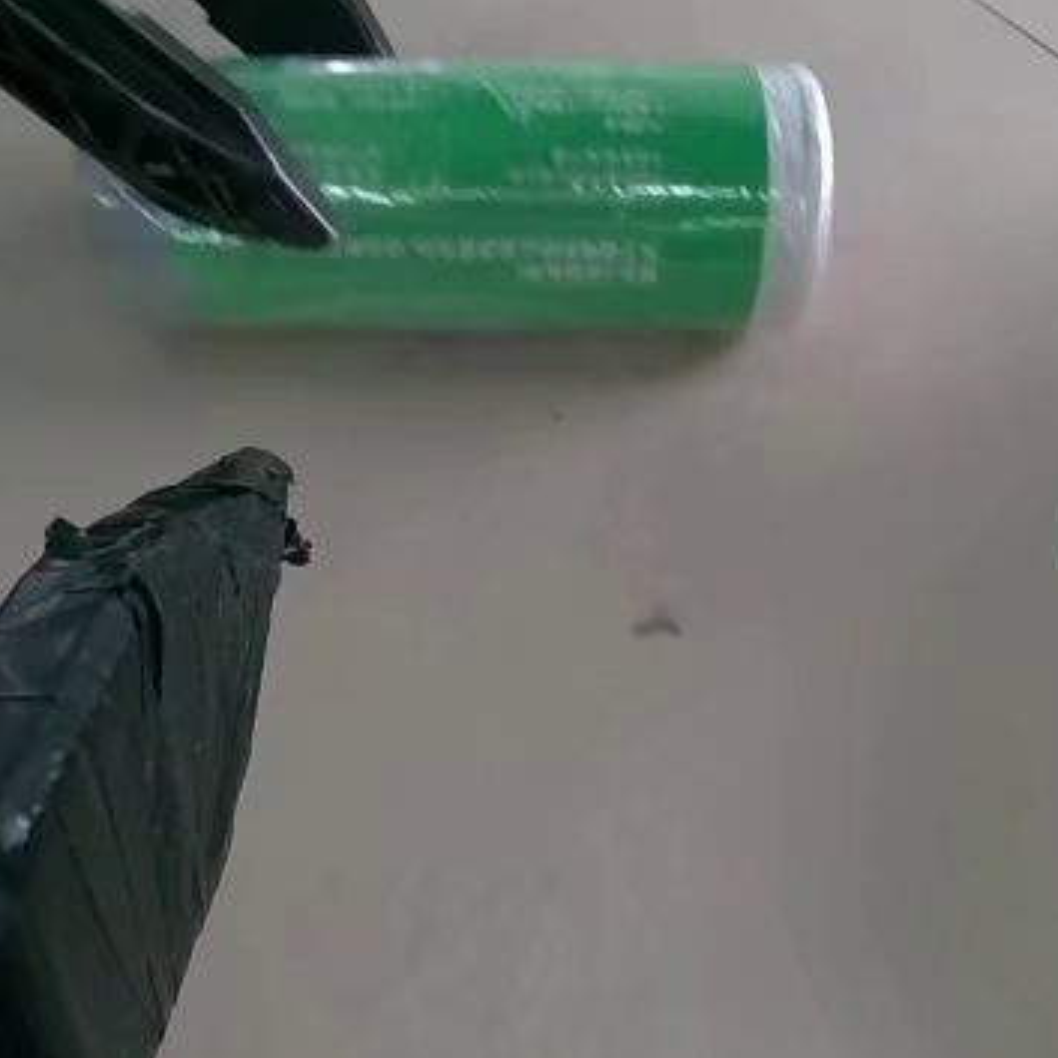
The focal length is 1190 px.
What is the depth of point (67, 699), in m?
0.063
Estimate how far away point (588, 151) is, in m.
0.230
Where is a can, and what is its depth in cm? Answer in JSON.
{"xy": [484, 202], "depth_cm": 22.8}
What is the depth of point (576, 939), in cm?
17.3
